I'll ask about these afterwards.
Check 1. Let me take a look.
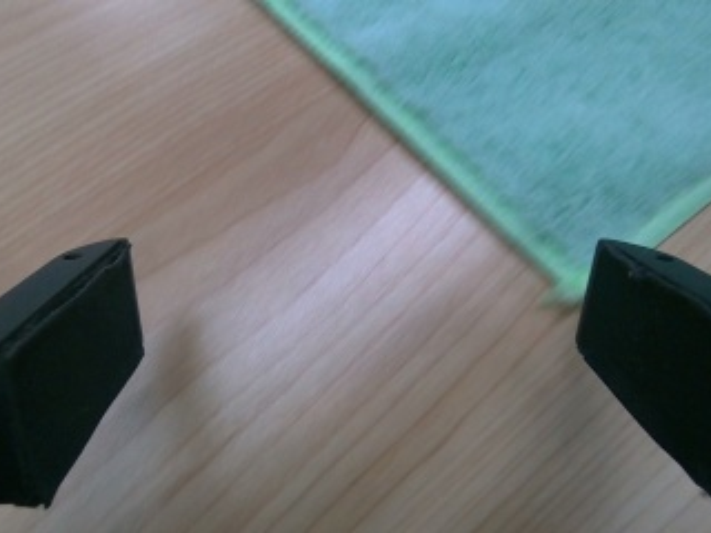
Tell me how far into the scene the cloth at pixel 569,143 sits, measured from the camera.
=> ~13.4 cm.
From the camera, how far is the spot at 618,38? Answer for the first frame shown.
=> ~14.9 cm.
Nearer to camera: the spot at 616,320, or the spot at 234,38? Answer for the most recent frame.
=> The spot at 616,320.
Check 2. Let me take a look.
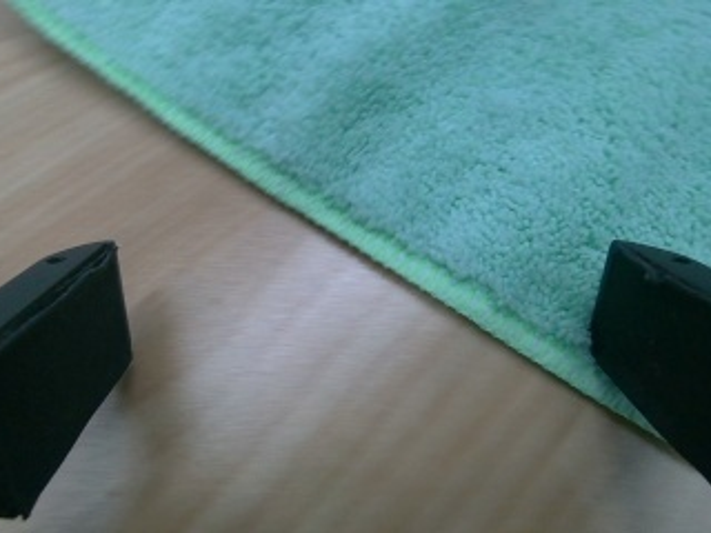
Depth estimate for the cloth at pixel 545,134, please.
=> ~10.6 cm.
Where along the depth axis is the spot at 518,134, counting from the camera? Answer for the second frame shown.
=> ~10.6 cm.
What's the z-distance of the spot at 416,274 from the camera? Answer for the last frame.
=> ~10.5 cm.
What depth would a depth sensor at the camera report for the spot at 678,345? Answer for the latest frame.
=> ~7.2 cm.
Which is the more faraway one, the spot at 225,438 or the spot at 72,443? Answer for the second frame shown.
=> The spot at 225,438.
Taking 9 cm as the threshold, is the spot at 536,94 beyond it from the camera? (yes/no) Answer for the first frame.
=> Yes.
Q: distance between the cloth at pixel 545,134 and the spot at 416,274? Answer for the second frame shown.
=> ~4.1 cm.
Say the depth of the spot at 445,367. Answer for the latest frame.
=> ~9.8 cm.
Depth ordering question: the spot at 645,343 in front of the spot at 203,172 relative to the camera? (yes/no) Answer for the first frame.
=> Yes.
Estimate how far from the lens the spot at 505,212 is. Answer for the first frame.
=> ~12.5 cm.
